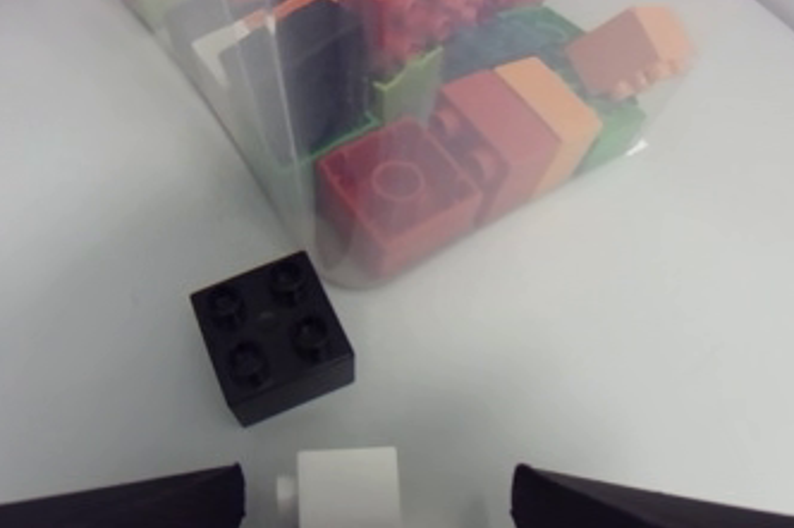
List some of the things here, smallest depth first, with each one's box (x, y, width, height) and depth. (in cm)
green toy brick: [371, 48, 74, 76], 8.2 cm
green toy brick: [442, 5, 142, 79], 8.5 cm
red toy brick: [318, 117, 163, 160], 11.1 cm
orange toy brick: [495, 57, 108, 139], 11.6 cm
red toy brick: [430, 69, 132, 153], 11.7 cm
black toy brick: [191, 251, 163, 174], 12.3 cm

